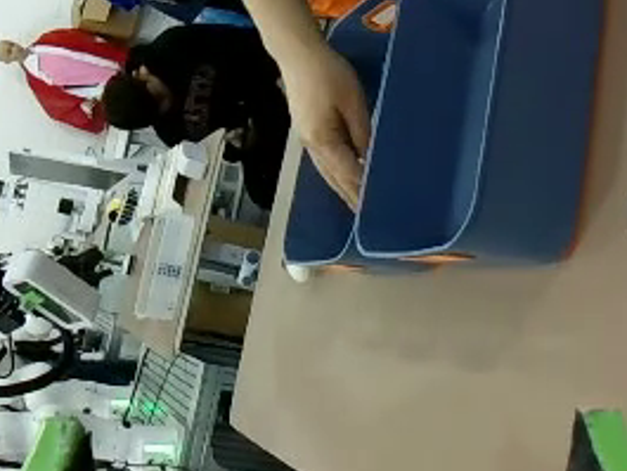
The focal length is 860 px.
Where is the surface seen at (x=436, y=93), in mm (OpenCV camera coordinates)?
(112, -128, 765)

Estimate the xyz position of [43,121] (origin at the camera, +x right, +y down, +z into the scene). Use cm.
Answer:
(-173.3, -72.2, 528.3)

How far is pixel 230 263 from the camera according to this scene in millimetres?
2308

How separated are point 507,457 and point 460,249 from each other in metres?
0.167

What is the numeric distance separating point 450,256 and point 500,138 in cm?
10.1

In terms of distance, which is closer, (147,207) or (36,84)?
(147,207)

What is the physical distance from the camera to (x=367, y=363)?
2.884 feet

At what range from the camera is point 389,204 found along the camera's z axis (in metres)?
0.744

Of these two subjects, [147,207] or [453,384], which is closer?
[453,384]

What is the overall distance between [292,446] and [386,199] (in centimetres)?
41.8

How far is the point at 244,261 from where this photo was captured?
2.280 metres

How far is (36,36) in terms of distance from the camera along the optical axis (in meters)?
5.258

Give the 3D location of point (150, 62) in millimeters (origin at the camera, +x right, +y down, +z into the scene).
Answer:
(-566, -596, 2888)

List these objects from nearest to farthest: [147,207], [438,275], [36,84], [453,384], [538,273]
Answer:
[538,273]
[453,384]
[438,275]
[147,207]
[36,84]

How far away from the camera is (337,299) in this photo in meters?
1.003

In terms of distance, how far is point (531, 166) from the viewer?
0.576m

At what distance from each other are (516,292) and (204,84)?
7.579 feet

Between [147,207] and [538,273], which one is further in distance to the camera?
[147,207]

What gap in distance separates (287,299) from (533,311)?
0.584 meters

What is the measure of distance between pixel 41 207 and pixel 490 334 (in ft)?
15.259

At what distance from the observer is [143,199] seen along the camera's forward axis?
8.405 feet

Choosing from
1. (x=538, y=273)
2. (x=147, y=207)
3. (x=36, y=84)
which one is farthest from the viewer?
(x=36, y=84)

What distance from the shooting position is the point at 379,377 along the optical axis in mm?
848
